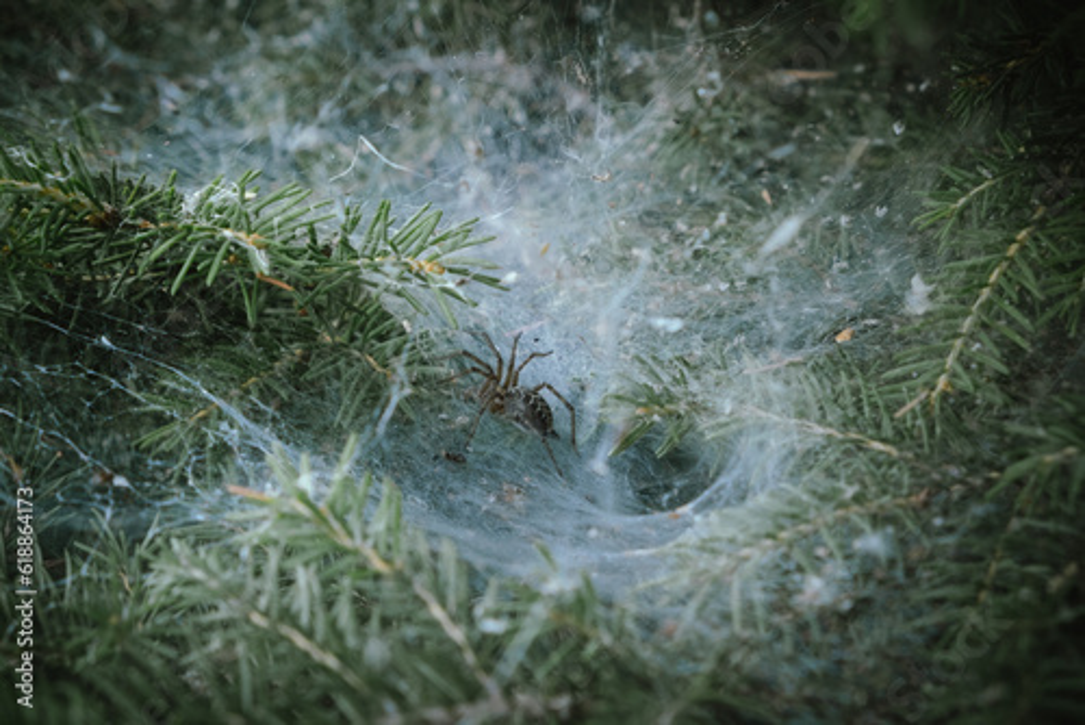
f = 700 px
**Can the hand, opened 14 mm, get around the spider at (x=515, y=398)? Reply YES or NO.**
NO

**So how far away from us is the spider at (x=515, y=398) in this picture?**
That's 15.8 cm.

